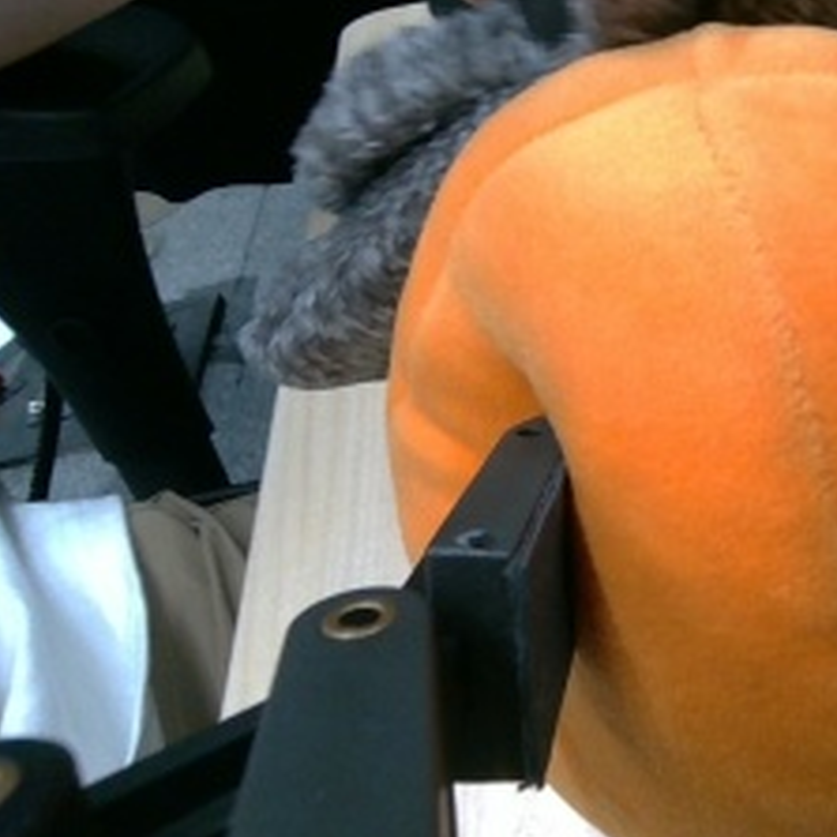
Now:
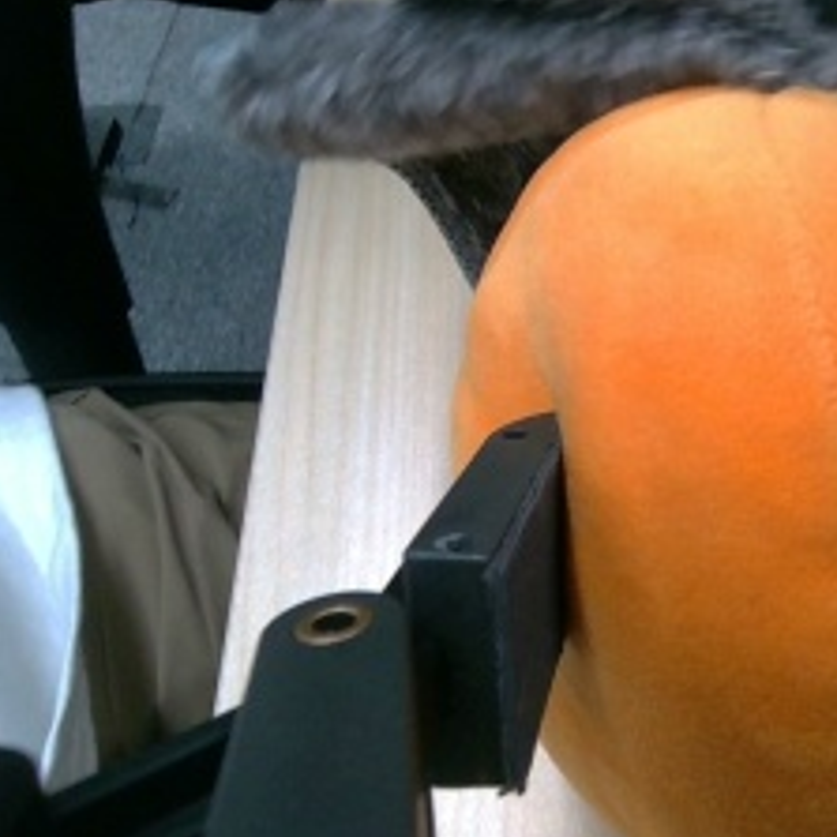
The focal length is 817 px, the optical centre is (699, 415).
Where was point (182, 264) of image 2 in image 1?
hidden
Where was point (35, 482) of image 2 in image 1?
[112, 566]
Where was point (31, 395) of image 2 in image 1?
[114, 500]
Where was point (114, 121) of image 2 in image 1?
[218, 296]
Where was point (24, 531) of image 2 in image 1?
[104, 607]
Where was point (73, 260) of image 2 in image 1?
[158, 397]
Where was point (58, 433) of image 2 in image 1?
[130, 524]
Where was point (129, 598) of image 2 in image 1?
[192, 656]
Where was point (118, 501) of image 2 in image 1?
[180, 575]
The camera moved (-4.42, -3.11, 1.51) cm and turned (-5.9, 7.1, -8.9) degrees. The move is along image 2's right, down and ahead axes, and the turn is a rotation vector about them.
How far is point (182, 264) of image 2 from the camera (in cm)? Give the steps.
Match in image 1: hidden, so can't triangulate
Estimated depth ≈ 110.3 cm
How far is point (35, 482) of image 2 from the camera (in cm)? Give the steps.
Match in image 1: (112, 566)
Lens distortion: small
Without the rotation = (112, 566) rotated by (5.9, -7.1, 8.9) degrees = (-63, 383)
Parallax in y = 383 - 482 = -99 px
Pixels from centre = 383 - 415 = -32 px
Depth = (focal length * move down - pixels from centre * move ahead) / parallax = (817 * (-3.11) - (-32) * 1.51) / (-99) = (-2540.87 - (-48.32)) / (-99) = -2492.55 / (-99) = 25.2 cm
